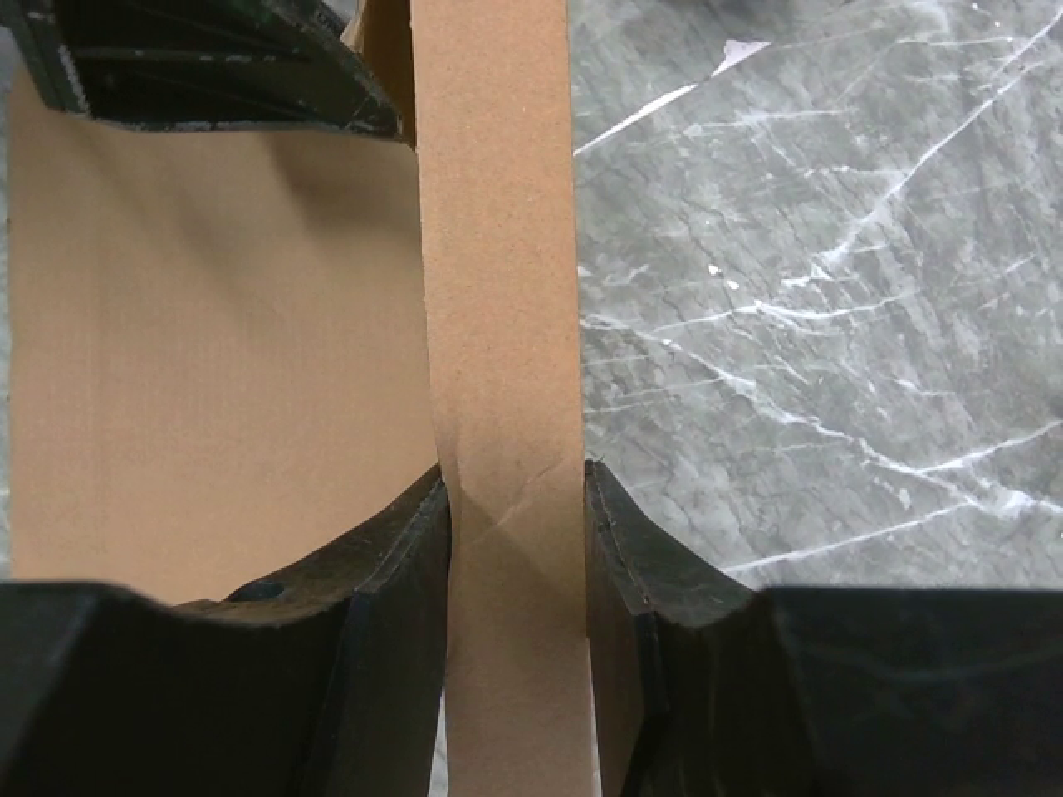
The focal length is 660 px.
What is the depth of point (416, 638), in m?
0.09
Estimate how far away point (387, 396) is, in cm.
24.8
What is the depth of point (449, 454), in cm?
12.3
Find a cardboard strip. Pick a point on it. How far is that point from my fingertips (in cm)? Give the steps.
Where the fingertips would meet: at (520, 475), depth: about 14.9 cm
Cardboard strip: at (489, 62), depth: about 12.0 cm
Ahead = object depth - fingertip depth = 12.0 - 14.9 = -2.9 cm
Right of the fingertips: about -0.5 cm
Down from the fingertips: about -8.0 cm
Distance = sqrt(ahead^2 + right^2 + down^2) = sqrt((-2.9)^2 + (-0.5)^2 + (-8.0)^2) = 8.5 cm
